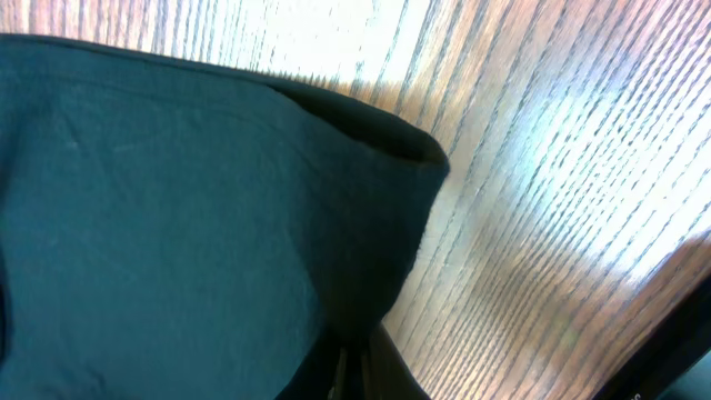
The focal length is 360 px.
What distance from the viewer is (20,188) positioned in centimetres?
22.7

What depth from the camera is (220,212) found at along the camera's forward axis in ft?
0.679

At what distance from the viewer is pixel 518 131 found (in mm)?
165

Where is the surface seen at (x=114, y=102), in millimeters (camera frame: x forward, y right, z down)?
(194, -129, -52)

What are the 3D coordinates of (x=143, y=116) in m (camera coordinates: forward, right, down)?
(0.194, -0.113, -0.045)

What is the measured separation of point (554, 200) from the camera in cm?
17.3

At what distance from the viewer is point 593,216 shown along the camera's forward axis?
0.173m

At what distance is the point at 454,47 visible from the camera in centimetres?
15.7

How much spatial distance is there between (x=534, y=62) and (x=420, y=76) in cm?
4.9

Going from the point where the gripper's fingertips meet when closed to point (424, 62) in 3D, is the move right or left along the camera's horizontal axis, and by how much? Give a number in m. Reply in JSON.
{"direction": "right", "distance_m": 0.033}

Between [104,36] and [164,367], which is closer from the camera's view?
[104,36]

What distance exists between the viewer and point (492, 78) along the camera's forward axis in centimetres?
15.9

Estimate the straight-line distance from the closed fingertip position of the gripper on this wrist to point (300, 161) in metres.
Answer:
0.111

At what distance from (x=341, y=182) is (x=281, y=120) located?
4.4 centimetres

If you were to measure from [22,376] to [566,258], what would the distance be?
40.9 centimetres

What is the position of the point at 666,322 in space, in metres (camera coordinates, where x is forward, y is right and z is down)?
(0.174, 0.153, 0.061)

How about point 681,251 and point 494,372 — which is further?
point 494,372

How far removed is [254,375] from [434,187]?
0.176 meters

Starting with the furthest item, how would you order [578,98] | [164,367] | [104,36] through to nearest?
1. [164,367]
2. [104,36]
3. [578,98]

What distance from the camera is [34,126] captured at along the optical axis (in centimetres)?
20.8

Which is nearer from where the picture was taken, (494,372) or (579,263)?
(579,263)

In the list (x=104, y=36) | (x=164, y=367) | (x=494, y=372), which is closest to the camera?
(x=104, y=36)

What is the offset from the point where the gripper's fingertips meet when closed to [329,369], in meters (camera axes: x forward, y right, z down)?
(-0.032, -0.004, -0.005)

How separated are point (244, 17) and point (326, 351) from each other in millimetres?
156

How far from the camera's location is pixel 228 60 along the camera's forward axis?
17.5 cm

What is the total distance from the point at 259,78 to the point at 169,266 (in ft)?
0.442

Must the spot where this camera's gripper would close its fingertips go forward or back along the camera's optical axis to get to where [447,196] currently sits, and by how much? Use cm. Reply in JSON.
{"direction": "forward", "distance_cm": 8.7}
